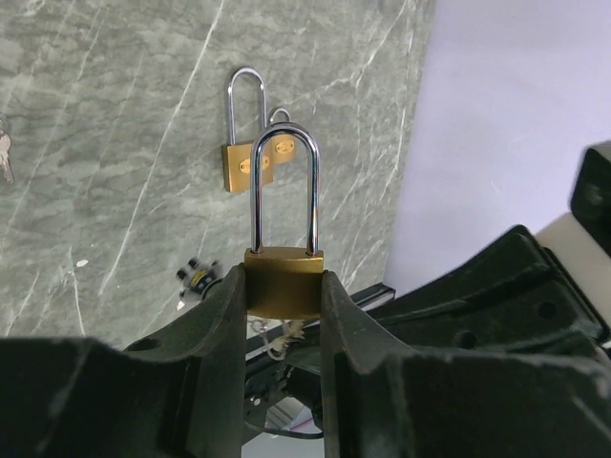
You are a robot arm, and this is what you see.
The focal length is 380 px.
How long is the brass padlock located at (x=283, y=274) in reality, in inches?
2.8 in
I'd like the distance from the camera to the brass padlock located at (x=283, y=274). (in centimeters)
13.8 cm
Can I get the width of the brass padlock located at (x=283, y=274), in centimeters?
2.4 cm
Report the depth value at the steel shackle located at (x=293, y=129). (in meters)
0.124 m
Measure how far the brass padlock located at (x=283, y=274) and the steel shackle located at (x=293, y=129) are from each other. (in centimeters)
5.2 cm
